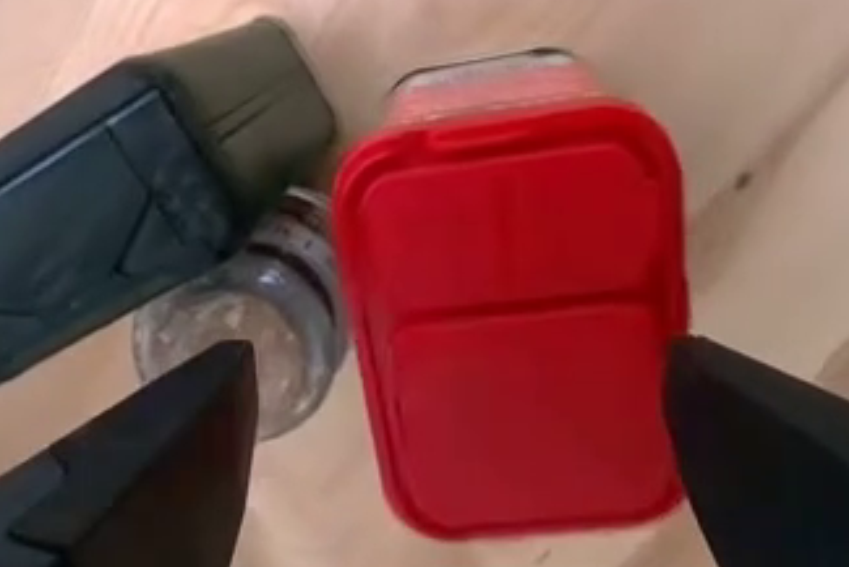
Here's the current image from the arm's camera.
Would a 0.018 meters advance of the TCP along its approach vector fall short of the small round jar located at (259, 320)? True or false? true
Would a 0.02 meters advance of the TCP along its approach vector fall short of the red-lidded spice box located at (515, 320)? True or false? false
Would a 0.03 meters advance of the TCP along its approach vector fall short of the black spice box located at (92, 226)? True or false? false
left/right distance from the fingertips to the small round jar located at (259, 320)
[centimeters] left 3 centimeters
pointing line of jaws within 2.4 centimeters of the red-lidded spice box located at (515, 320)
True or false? true
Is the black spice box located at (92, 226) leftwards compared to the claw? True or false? true
